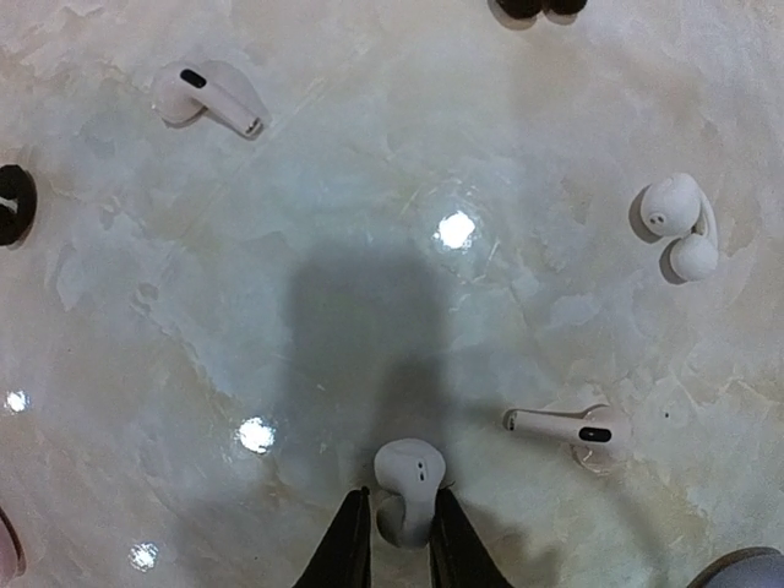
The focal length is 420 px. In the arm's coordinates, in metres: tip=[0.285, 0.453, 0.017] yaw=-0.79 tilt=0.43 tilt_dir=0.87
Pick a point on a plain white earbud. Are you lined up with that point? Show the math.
Plain white earbud: at (410, 468)
Spot straight below the gripper: (399, 507)
Error right in the image ≈ 0.003 m
Error up in the image ≈ 0.011 m
Image right, in the arm's axes = (cos(yaw), sin(yaw)) = (cos(-0.79), sin(-0.79)) = (0.704, -0.710)
Image up, in the arm's axes = (-sin(yaw), cos(yaw)) = (0.710, 0.704)
Move = error right × image right + error up × image up = 0.003 × (0.704, -0.710) + 0.011 × (0.710, 0.704) = (0.010, 0.006) m
Goal = tip + move = (0.285, 0.453) + (0.010, 0.006) = (0.295, 0.459) m
Distance to move = √(0.010² + 0.006²) = 0.012 m
Lined up (within 0.02 m)? 0.012 < 0.02, so yes
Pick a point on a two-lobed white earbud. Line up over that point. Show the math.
Two-lobed white earbud: at (680, 227)
Spot straight below the gripper: (399, 507)
Error right in the image ≈ 0.070 m
Error up in the image ≈ 0.066 m
Image right, in the arm's axes = (cos(yaw), sin(yaw)) = (cos(-0.79), sin(-0.79)) = (0.704, -0.710)
Image up, in the arm's axes = (-sin(yaw), cos(yaw)) = (0.710, 0.704)
Move = error right × image right + error up × image up = 0.070 × (0.704, -0.710) + 0.066 × (0.710, 0.704) = (0.096, -0.003) m
Goal = tip + move = (0.285, 0.453) + (0.096, -0.003) = (0.381, 0.450) m
Distance to move = √(0.096² + (-0.003)²) = 0.096 m
Lined up before moving (within 0.02 m)? 0.096 ≥ 0.02, so no
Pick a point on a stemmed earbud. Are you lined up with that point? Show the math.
Stemmed earbud: at (208, 96)
Spot straight below the gripper: (399, 507)
Error right in the image ≈ -0.043 m
Error up in the image ≈ 0.102 m
Image right, in the arm's axes = (cos(yaw), sin(yaw)) = (cos(-0.79), sin(-0.79)) = (0.704, -0.710)
Image up, in the arm's axes = (-sin(yaw), cos(yaw)) = (0.710, 0.704)
Move = error right × image right + error up × image up = -0.043 × (0.704, -0.710) + 0.102 × (0.710, 0.704) = (0.042, 0.102) m
Goal = tip + move = (0.285, 0.453) + (0.042, 0.102) = (0.327, 0.555) m
Distance to move = √(0.042² + 0.102²) = 0.110 m
Lined up (within 0.02 m)? 0.110 ≥ 0.02, so no
